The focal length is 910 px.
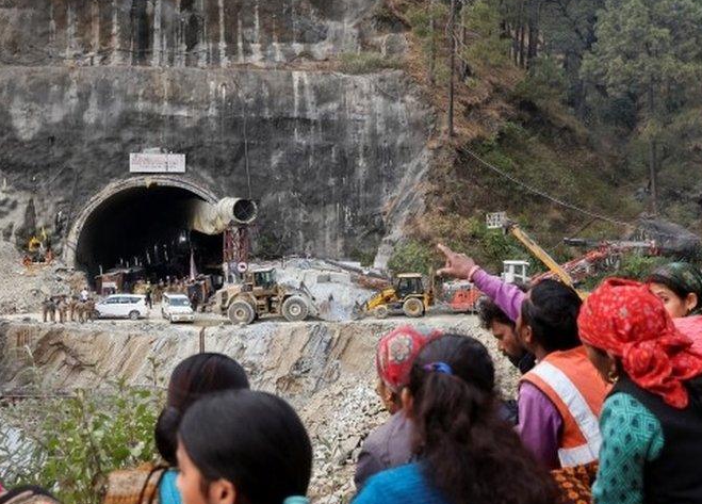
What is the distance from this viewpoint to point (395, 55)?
27525 mm

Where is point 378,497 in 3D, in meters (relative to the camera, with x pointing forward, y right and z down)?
(2.07, 0.06, 0.55)

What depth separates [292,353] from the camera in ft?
61.2

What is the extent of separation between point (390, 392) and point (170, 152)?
75.4 ft

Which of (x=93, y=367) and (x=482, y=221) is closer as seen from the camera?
(x=93, y=367)

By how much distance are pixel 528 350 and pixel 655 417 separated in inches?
52.4

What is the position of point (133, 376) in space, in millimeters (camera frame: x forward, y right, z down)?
(18496, -4339, 2492)

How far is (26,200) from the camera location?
2478cm

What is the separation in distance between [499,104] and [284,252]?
8286 mm

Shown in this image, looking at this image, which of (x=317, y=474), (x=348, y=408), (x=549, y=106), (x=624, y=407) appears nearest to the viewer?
(x=624, y=407)

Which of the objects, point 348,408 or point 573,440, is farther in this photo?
point 348,408

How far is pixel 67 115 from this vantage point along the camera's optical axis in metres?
25.1

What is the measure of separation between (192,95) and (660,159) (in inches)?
570

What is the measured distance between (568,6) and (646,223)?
10.9 metres

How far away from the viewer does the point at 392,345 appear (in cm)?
296

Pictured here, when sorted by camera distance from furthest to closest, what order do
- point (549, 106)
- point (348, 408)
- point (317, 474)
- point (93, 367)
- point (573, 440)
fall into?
point (549, 106)
point (93, 367)
point (348, 408)
point (317, 474)
point (573, 440)

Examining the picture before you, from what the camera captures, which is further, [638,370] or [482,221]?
[482,221]

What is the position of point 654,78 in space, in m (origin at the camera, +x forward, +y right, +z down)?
(25.71, 8.71, -4.98)

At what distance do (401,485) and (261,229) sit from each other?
23340 millimetres

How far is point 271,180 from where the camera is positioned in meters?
25.4

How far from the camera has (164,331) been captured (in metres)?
19.1

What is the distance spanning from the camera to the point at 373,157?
2548cm

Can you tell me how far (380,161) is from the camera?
2548cm
